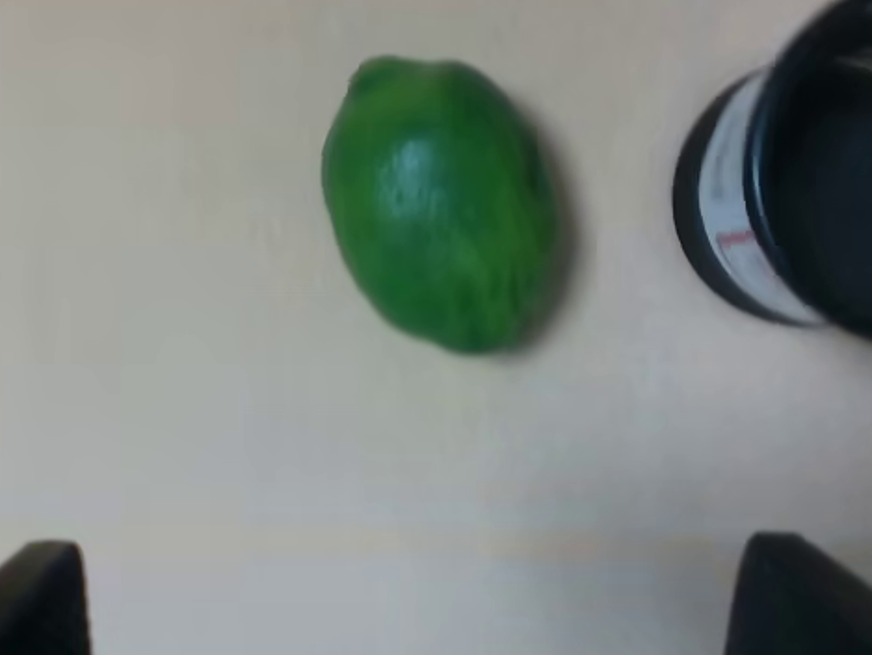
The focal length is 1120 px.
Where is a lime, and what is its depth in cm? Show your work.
Pixel: (443, 201)
Edge pixels: (441, 62), (441, 347)
Apparent span = 347 − 62 = 285 px
Real span ≈ 7.2 cm
Depth = focal length × real span / apparent span = 1120 × 7.2 / 285 = 28.3 cm
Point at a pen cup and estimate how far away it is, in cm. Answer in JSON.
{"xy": [843, 168], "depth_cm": 24.3}
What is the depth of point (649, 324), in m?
0.323
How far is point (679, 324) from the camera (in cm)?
32.3
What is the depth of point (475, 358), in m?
0.327
